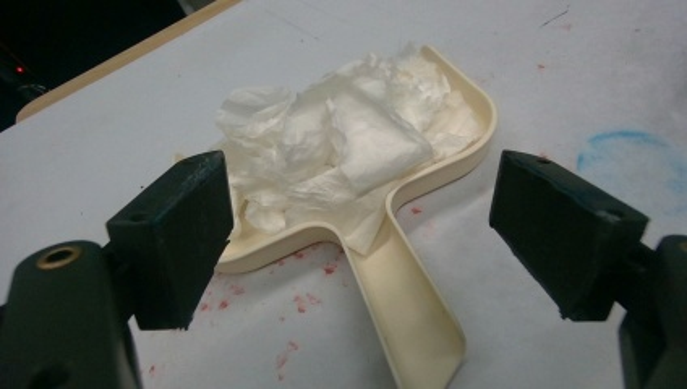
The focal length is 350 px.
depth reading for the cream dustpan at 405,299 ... 14.5 cm
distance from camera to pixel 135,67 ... 34.4 cm
